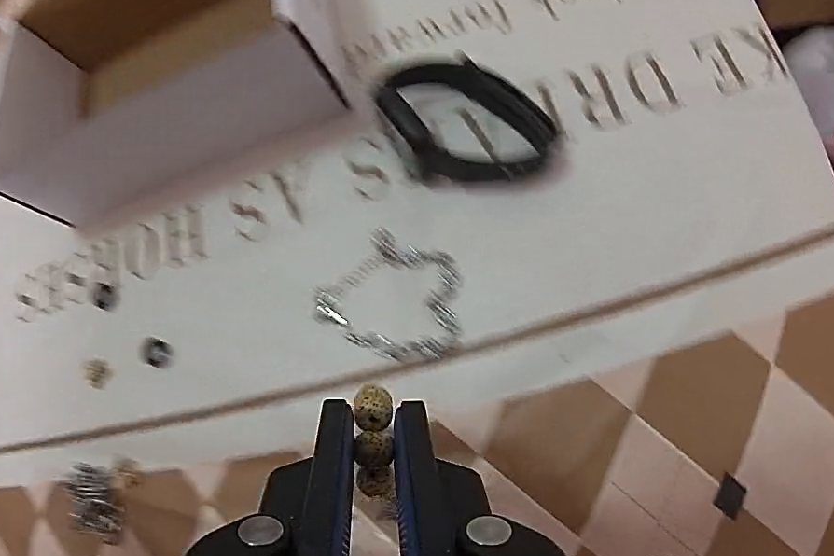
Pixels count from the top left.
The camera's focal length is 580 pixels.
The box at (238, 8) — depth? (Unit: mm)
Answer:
306 millimetres.
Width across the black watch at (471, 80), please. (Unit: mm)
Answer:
67 millimetres.
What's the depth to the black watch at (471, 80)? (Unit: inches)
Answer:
9.2 inches.
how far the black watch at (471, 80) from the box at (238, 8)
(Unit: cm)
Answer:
15.8 centimetres.
